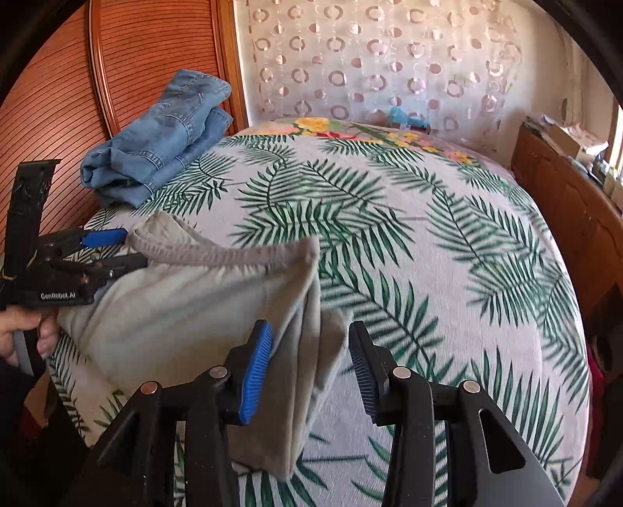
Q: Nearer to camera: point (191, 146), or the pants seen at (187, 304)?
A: pants seen at (187, 304)
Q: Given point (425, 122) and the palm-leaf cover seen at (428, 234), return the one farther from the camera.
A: point (425, 122)
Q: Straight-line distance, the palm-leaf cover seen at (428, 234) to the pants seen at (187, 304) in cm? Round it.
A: 21
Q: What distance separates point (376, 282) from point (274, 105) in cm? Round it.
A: 226
